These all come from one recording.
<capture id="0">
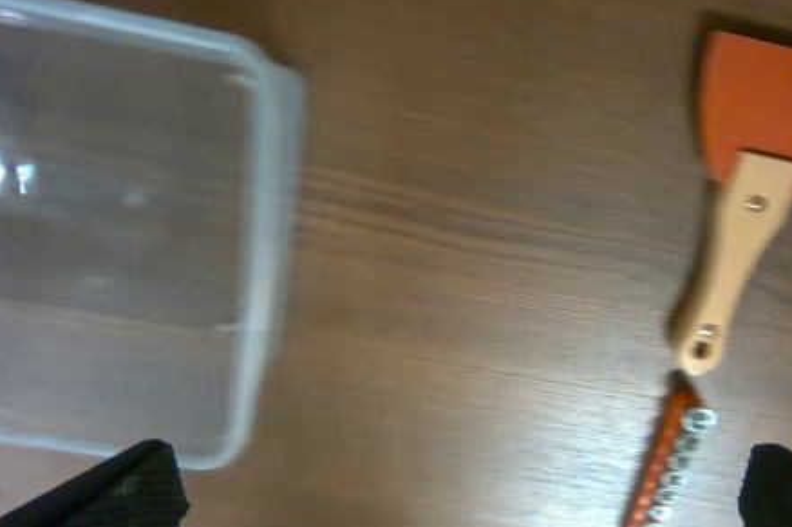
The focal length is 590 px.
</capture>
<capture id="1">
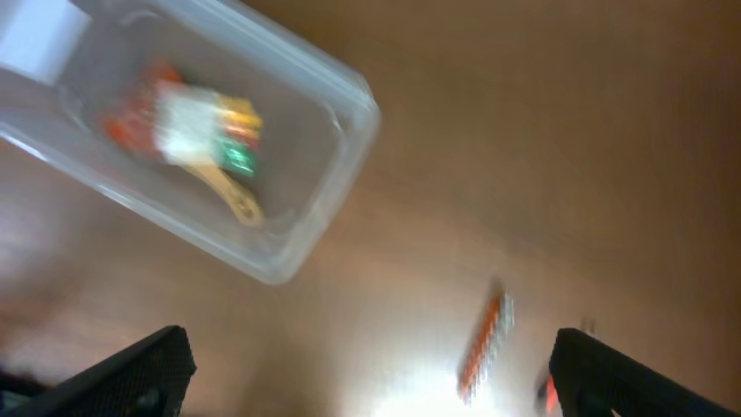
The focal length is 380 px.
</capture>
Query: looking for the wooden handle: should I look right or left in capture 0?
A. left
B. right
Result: B
